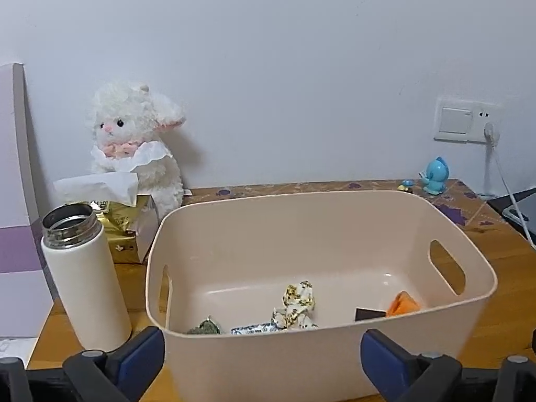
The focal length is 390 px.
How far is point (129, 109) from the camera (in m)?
0.543
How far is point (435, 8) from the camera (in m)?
0.585
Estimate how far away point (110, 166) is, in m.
0.556
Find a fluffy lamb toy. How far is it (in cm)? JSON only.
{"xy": [131, 117], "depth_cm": 54.5}
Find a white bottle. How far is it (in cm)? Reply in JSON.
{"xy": [75, 247], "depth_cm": 31.7}
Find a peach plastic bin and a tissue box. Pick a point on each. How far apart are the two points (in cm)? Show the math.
Peach plastic bin: at (230, 256), depth ≈ 45.2 cm
Tissue box: at (131, 228), depth ≈ 50.3 cm
Offset in the image plane ≈ 14.3 cm
Depth offset = 50.3 - 45.2 = 5.1 cm
Total distance = sqrt(offset in the image plane^2 + depth offset^2) = sqrt(14.3^2 + 5.1^2) = 15.2 cm
